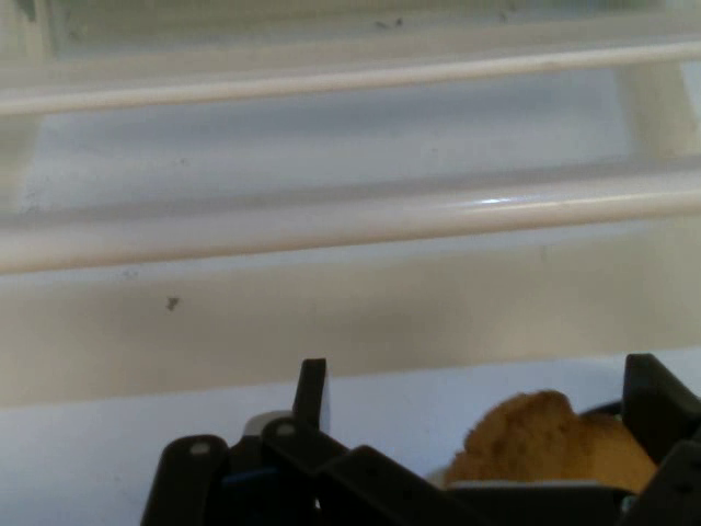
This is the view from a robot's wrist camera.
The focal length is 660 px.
Along the camera's viewing axis, the surface at <39, 109> is 26 cm out.
In camera coordinates, the surface at <64, 118> has a depth of 38 cm.
The surface at <369, 429> lies at roughly 29 cm from the camera.
The straight-line distance between the surface at <215, 106> and the surface at <39, 109> is 13 cm.
From the lens, the surface at <377, 392> is about 30 cm away.
